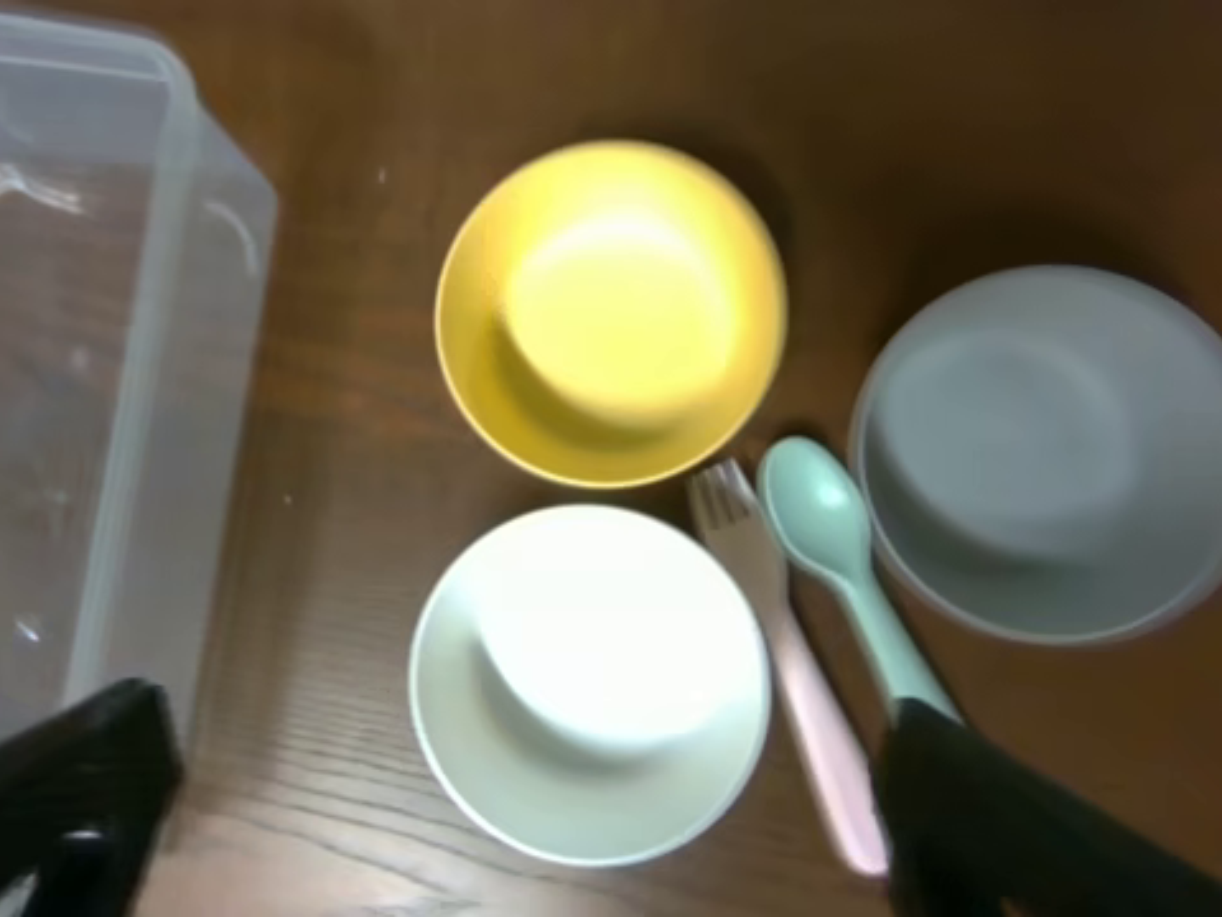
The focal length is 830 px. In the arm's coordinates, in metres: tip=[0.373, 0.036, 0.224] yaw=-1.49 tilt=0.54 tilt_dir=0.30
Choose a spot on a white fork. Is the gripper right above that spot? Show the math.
White fork: at (729, 518)
Spot straight below the gripper: (593, 600)
Offset right in the picture ~ 0.053 m
Offset up in the picture ~ 0.032 m
Picture right, in the arm's axes = (cos(yaw), sin(yaw)) = (cos(-1.49), sin(-1.49)) = (0.081, -0.997)
Picture up, in the arm's axes = (-sin(yaw), cos(yaw)) = (0.997, 0.081)
Move = offset right * picture right + offset up * picture up = 0.053 * (0.081, -0.997) + 0.032 * (0.997, 0.081) = (0.036, -0.050) m
New position = tip + move = (0.373, 0.036) + (0.036, -0.050) = (0.409, -0.014) m
Distance to move = sqrt(0.036**2 + (-0.050)**2) = 0.062 m
Lined up (within 0.02 m)? 0.062 >= 0.02, so no
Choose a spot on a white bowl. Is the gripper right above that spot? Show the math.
White bowl: at (591, 714)
Spot straight below the gripper: (593, 600)
Offset right in the picture ~ -0.001 m
Offset up in the picture ~ -0.044 m
Picture right, in the arm's axes = (cos(yaw), sin(yaw)) = (cos(-1.49), sin(-1.49)) = (0.081, -0.997)
Picture up, in the arm's axes = (-sin(yaw), cos(yaw)) = (0.997, 0.081)
Move = offset right * picture right + offset up * picture up = -0.001 * (0.081, -0.997) + (-0.044) * (0.997, 0.081) = (-0.044, -0.003) m
New position = tip + move = (0.373, 0.036) + (-0.044, -0.003) = (0.329, 0.033) m
Distance to move = sqrt((-0.044)**2 + (-0.003)**2) = 0.044 m
Lined up (within 0.02 m)? 0.044 >= 0.02, so no
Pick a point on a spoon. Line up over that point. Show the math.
Spoon: at (818, 520)
Spot straight below the gripper: (593, 600)
Offset right in the picture ~ 0.084 m
Offset up in the picture ~ 0.031 m
Picture right, in the arm's axes = (cos(yaw), sin(yaw)) = (cos(-1.49), sin(-1.49)) = (0.081, -0.997)
Picture up, in the arm's axes = (-sin(yaw), cos(yaw)) = (0.997, 0.081)
Move = offset right * picture right + offset up * picture up = 0.084 * (0.081, -0.997) + 0.031 * (0.997, 0.081) = (0.038, -0.081) m
New position = tip + move = (0.373, 0.036) + (0.038, -0.081) = (0.411, -0.045) m
Distance to move = sqrt(0.038**2 + (-0.081)**2) = 0.089 m
Lined up to begin with (within 0.02 m)? 0.089 >= 0.02, so no
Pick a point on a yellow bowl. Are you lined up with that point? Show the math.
Yellow bowl: at (609, 289)
Spot straight below the gripper: (593, 600)
Offset right in the picture ~ 0.007 m
Offset up in the picture ~ 0.122 m
Picture right, in the arm's axes = (cos(yaw), sin(yaw)) = (cos(-1.49), sin(-1.49)) = (0.081, -0.997)
Picture up, in the arm's axes = (-sin(yaw), cos(yaw)) = (0.997, 0.081)
Move = offset right * picture right + offset up * picture up = 0.007 * (0.081, -0.997) + 0.122 * (0.997, 0.081) = (0.122, 0.003) m
New position = tip + move = (0.373, 0.036) + (0.122, 0.003) = (0.495, 0.039) m
Distance to move = sqrt(0.122**2 + 0.003**2) = 0.122 m
Lined up (within 0.02 m)? 0.122 >= 0.02, so no
